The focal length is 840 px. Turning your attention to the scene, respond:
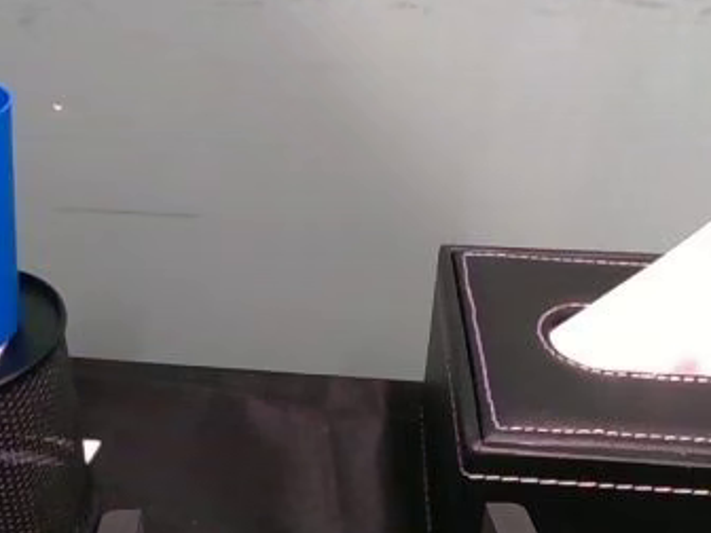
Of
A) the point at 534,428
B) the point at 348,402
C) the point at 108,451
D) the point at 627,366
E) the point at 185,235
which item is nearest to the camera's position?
the point at 534,428

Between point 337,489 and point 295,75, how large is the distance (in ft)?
1.153

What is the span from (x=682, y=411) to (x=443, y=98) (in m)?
0.388

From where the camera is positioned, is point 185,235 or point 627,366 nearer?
point 627,366

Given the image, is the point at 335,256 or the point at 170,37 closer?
the point at 170,37

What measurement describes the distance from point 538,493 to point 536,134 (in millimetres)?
418

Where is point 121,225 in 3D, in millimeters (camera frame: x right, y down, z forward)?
(-196, -35, 683)

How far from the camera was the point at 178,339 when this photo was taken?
0.738 m

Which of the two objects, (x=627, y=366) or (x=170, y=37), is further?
(x=170, y=37)

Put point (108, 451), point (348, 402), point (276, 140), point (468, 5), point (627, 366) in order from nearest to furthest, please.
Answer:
point (627, 366)
point (108, 451)
point (348, 402)
point (468, 5)
point (276, 140)

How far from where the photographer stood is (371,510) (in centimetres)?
34.7

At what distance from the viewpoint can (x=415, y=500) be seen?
0.354 metres

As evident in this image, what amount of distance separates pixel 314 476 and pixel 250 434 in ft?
0.128

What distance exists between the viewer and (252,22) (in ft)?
1.949

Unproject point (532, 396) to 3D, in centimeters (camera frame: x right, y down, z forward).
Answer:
(5.4, 4.1, 26.9)

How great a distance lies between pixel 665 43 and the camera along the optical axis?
59.2 centimetres

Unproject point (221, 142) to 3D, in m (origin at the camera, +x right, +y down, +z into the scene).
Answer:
(-0.105, -0.096, 0.641)

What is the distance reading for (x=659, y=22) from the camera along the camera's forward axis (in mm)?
585

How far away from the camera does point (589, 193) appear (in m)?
0.650

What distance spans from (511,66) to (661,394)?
37.5cm

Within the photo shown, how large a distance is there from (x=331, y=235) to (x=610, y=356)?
0.405 metres

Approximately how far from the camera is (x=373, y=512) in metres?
0.346

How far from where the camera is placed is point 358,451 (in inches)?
14.80
